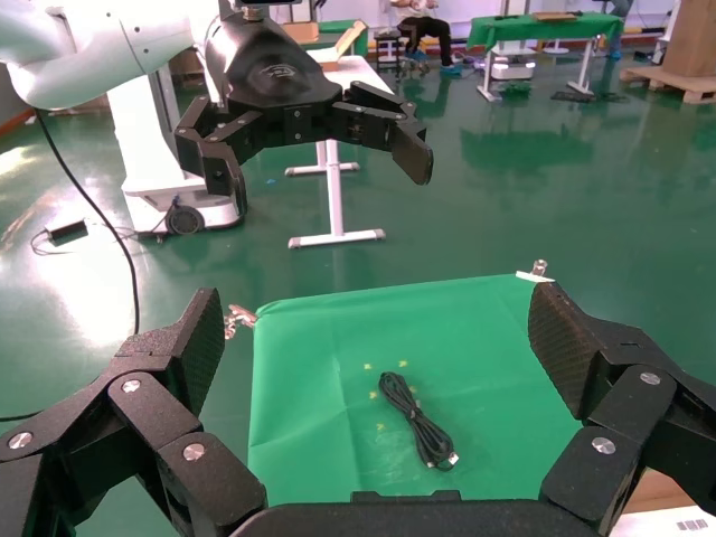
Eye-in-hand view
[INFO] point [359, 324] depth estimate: 35.5 in
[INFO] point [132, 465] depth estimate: 3.9 in
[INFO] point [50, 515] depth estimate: 3.1 in
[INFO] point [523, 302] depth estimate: 37.3 in
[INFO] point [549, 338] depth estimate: 5.4 in
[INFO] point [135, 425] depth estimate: 3.4 in
